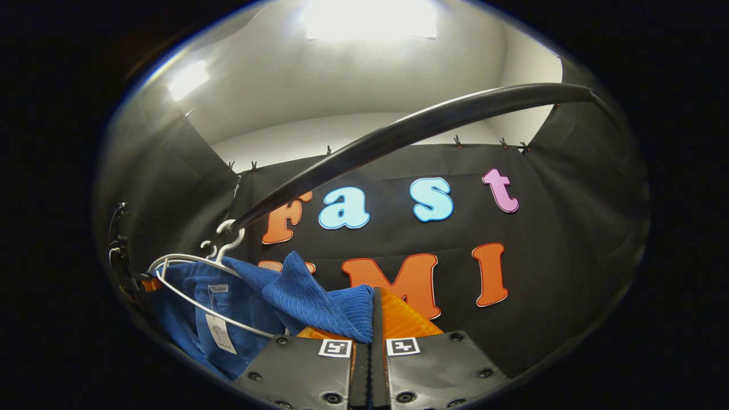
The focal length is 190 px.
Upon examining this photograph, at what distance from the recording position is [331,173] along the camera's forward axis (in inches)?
4.92

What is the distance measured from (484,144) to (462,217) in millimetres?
566

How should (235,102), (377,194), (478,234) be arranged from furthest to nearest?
(235,102) > (377,194) > (478,234)

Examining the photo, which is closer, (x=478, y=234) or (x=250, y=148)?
(x=478, y=234)

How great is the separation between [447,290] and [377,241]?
12.79 inches

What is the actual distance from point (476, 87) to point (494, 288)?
1905 millimetres

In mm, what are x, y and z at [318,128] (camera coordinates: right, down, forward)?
(-433, -832, 1476)

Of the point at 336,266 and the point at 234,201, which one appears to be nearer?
the point at 336,266

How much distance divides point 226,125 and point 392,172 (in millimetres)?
2025

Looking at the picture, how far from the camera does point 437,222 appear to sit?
656 millimetres

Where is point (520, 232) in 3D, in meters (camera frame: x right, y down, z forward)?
(0.664, 0.110, 0.576)

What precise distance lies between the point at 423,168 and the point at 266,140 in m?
1.52

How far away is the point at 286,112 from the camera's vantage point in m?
1.46

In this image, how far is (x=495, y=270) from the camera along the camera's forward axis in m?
0.53

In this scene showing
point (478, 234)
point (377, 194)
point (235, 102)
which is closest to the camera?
point (478, 234)

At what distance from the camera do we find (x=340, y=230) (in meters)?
0.69

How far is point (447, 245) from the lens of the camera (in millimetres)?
608

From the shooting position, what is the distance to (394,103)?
57.36 inches

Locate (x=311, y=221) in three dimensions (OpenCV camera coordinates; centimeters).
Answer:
(-22.1, 5.5, 72.5)

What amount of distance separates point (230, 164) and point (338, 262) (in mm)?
967

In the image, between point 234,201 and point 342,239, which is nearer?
point 342,239

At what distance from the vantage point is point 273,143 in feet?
4.79

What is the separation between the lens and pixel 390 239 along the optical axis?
650mm
